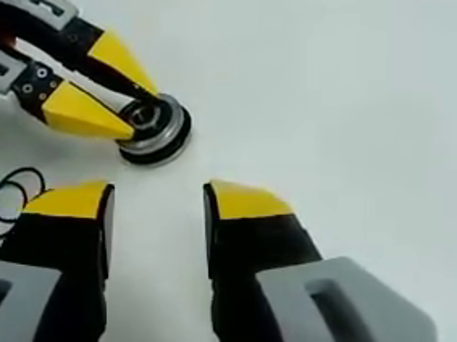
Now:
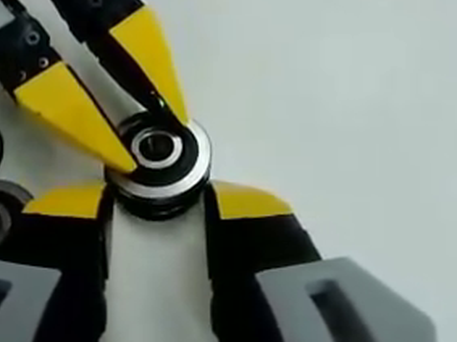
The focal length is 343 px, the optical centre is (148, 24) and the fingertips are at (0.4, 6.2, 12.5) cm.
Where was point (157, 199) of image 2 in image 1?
[151, 152]
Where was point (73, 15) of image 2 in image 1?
[61, 53]
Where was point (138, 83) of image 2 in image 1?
[120, 81]
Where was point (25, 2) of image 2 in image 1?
[28, 54]
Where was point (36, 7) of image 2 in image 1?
[36, 55]
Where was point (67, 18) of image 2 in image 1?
[58, 58]
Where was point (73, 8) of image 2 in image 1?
[60, 48]
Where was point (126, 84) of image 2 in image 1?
[113, 86]
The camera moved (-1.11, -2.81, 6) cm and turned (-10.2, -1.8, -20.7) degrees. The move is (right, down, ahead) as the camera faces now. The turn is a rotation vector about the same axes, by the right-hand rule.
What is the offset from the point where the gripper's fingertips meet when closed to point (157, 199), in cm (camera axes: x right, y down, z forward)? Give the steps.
In image 1: (151, 152)
Lens distortion: too large to triangulate
Depth by eye ≈ 10.7 cm
Right of the camera ≈ 0.3 cm
Down from the camera ≈ 6.1 cm
From the fingertips = (right, down, depth) - fingertips = (0.3, 6.1, 10.7) - (0.4, 6.2, 12.5) = (-0.1, -0.1, -1.8) cm
Is that point where the fingertips would close? yes
